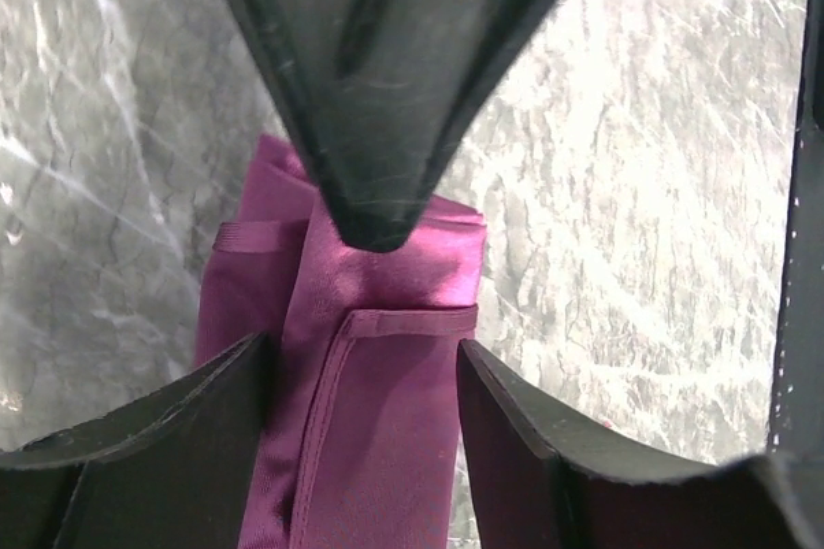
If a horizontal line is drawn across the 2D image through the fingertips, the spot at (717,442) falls below it.
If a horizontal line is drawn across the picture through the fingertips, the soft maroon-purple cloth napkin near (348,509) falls below it.
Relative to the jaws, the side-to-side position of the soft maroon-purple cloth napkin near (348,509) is 0.4 centimeters left.
